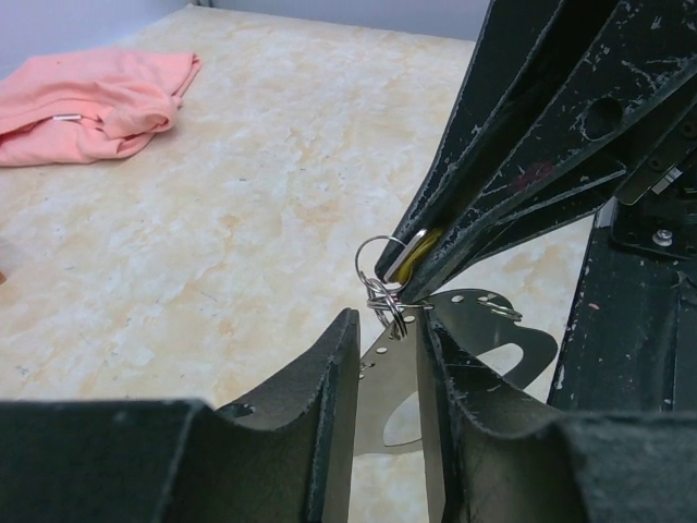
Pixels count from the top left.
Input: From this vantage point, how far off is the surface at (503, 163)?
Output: 11.5 cm.
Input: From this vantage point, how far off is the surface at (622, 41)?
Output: 8.9 cm.
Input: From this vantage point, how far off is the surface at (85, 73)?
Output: 57.3 cm.
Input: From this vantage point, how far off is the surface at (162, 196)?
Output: 43.9 cm.
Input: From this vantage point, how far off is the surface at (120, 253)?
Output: 39.1 cm.
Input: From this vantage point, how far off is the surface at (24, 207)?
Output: 44.8 cm.
